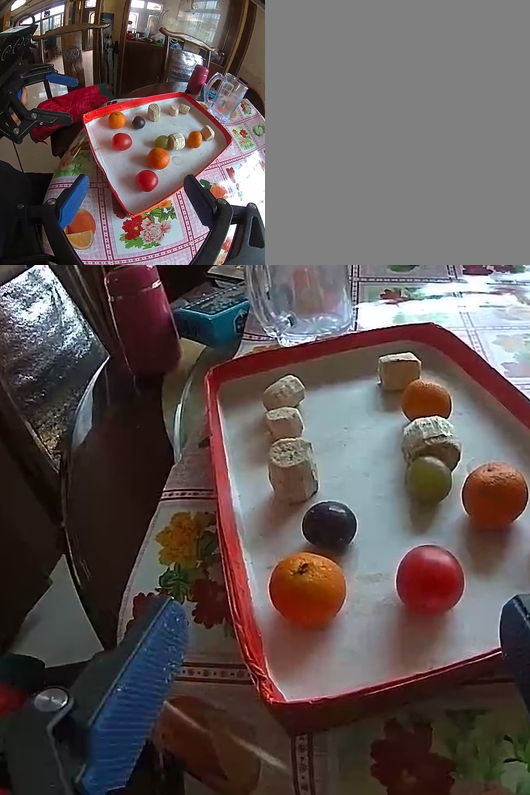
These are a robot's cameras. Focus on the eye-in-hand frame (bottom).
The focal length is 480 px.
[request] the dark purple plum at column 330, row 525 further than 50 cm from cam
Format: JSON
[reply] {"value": false}
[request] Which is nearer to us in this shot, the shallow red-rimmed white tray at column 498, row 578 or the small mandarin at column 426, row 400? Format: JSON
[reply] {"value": "shallow red-rimmed white tray"}
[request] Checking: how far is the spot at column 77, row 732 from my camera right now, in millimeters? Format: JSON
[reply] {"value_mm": 75}
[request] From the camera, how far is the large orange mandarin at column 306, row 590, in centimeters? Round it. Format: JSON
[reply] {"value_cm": 21}
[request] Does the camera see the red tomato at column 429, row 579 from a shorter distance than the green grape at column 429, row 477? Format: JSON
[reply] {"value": true}
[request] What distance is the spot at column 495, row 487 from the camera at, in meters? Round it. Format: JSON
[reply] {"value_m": 0.22}
